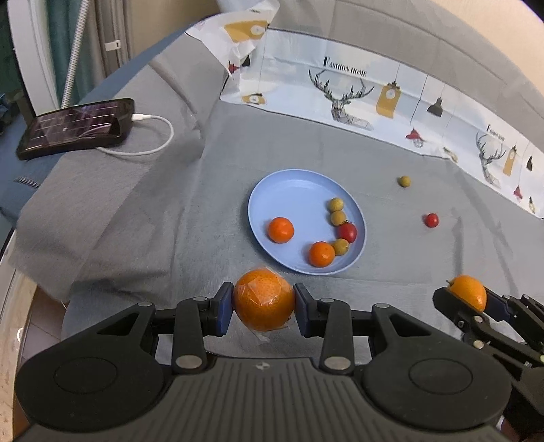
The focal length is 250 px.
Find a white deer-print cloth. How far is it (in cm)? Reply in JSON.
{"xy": [357, 92], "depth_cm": 61.8}
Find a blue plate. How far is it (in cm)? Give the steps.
Location: (289, 190)
Endpoints: (259, 182), (354, 262)
Size in pixels = √((354 - 259)² + (262 - 182)²) = 124 px
Real size ≈ 19.6 cm
Depth = focal length · real size / size in pixels = 250 · 19.6 / 124 = 39.5 cm
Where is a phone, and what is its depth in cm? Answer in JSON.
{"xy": [77, 128], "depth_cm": 21.4}
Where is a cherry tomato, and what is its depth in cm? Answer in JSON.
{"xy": [347, 232], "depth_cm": 38.6}
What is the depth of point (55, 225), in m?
0.172
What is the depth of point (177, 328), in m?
0.076
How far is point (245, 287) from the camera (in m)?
0.127
